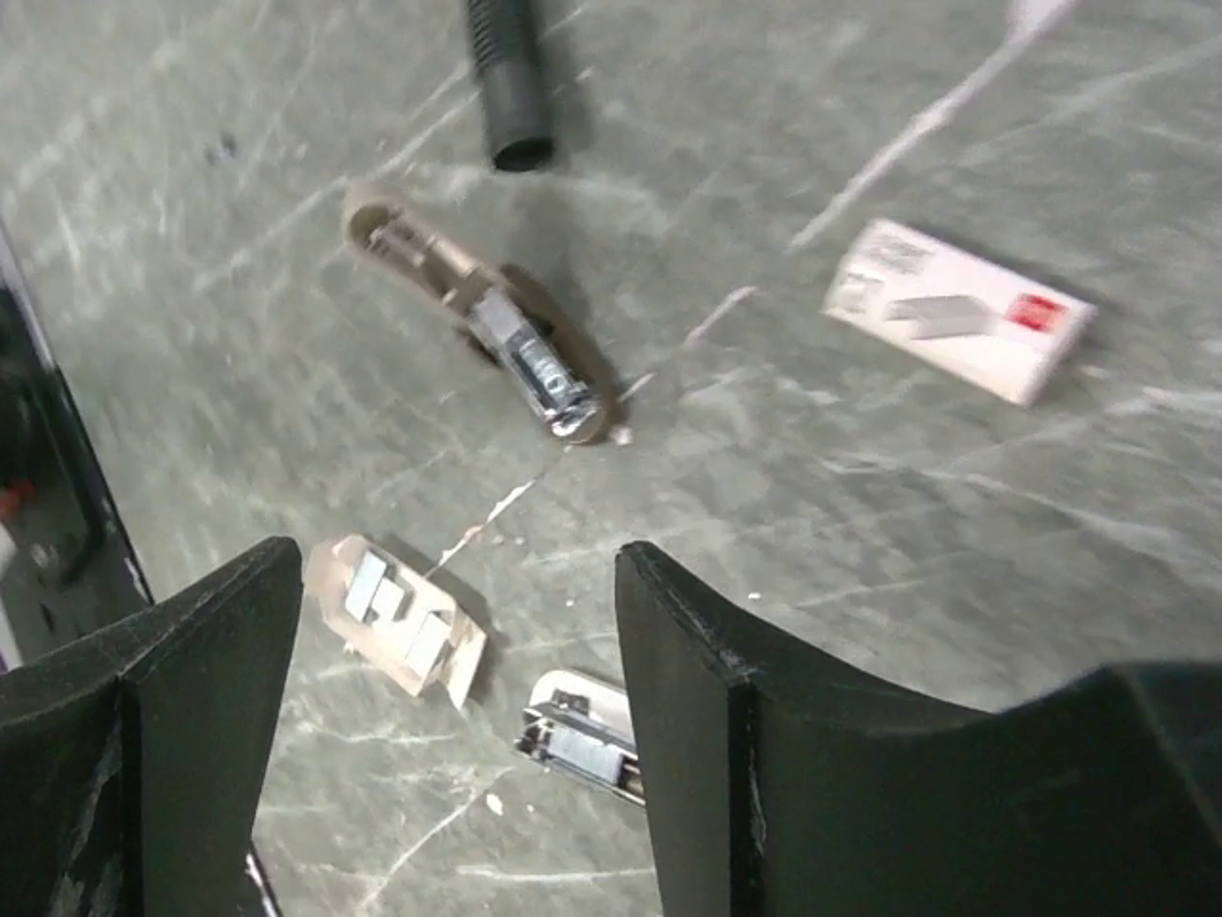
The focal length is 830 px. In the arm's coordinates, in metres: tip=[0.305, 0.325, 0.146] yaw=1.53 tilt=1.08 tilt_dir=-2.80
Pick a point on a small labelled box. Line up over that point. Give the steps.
Small labelled box: at (970, 316)
Spot straight below the gripper: (718, 544)
Error right in the image ≈ 0.074 m
Error up in the image ≈ 0.057 m
Image right, in the arm's axes = (cos(yaw), sin(yaw)) = (cos(1.53), sin(1.53)) = (0.041, 0.999)
Image up, in the arm's axes = (-sin(yaw), cos(yaw)) = (-0.999, 0.041)
Move = error right × image right + error up × image up = 0.074 × (0.041, 0.999) + 0.057 × (-0.999, 0.041) = (-0.054, 0.076) m
Goal = tip + move = (0.305, 0.325) + (-0.054, 0.076) = (0.251, 0.401) m
Distance to move = √((-0.054)² + 0.076²) = 0.093 m
Lined up before the move (within 0.02 m)? 0.093 ≥ 0.02, so no
